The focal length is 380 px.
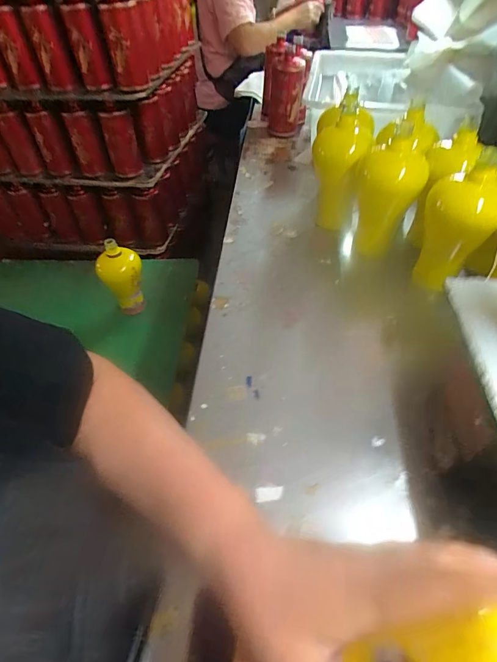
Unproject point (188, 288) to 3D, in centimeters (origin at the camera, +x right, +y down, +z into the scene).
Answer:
(-17.8, -12.7, 114.4)

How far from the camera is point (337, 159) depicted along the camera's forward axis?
2.119ft

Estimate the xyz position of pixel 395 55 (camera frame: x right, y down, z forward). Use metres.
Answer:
(0.400, -0.753, 1.045)

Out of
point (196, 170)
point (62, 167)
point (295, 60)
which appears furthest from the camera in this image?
point (196, 170)

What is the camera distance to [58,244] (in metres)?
1.234

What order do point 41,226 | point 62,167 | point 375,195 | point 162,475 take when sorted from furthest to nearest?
point 41,226 → point 62,167 → point 375,195 → point 162,475

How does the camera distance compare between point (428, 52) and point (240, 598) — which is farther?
point (428, 52)

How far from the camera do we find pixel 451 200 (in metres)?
0.531

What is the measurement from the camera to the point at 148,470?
293 millimetres

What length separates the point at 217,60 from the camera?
1.263 m

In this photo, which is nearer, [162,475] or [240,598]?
[240,598]

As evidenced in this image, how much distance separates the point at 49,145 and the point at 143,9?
404mm

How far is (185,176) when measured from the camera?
1.304 meters

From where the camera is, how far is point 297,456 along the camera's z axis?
43.2cm

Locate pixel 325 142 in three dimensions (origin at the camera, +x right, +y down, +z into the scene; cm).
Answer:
(12.9, -31.5, 64.1)

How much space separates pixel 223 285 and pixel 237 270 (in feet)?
0.133

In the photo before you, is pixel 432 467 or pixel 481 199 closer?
pixel 432 467

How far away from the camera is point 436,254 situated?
1.941 ft

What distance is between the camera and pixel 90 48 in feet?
2.753

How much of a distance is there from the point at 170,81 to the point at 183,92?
0.415ft

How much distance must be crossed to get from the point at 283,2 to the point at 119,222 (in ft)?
2.728

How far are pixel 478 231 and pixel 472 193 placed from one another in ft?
0.173

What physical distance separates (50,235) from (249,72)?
0.834 metres
